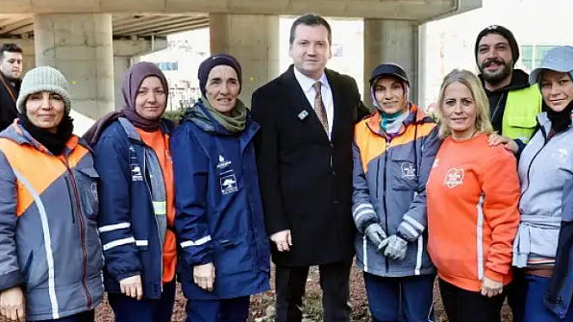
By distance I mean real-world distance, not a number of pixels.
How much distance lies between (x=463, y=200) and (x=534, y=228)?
36 cm

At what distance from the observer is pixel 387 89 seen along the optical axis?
3978 millimetres

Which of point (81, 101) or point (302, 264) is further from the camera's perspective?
point (81, 101)

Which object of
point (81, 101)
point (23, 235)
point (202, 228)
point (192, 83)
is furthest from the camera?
point (192, 83)

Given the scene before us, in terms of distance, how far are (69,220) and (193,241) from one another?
0.78 meters

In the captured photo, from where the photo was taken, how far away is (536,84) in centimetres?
390

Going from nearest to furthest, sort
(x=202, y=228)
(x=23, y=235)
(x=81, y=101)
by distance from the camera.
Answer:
(x=23, y=235) < (x=202, y=228) < (x=81, y=101)

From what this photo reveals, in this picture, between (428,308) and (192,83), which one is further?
(192,83)

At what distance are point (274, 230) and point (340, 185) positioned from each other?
18.2 inches

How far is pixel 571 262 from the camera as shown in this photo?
326 centimetres

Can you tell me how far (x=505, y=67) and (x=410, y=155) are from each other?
2.51ft

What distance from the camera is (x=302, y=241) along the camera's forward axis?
13.5 feet

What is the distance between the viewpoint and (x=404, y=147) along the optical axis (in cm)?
396

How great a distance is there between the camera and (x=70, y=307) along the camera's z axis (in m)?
3.24

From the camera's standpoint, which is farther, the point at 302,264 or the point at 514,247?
the point at 302,264

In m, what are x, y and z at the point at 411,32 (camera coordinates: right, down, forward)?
(4.07, -4.16, 23.76)

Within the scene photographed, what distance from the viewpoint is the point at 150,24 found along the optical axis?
33.4 metres

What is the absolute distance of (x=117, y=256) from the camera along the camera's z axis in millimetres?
3548

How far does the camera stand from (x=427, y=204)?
381 cm

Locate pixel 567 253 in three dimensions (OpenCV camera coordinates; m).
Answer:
(1.28, 0.42, 3.27)

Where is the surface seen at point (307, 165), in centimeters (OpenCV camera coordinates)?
(12, 3, 413)

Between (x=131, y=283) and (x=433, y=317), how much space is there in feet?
5.80

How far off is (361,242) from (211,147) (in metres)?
1.02
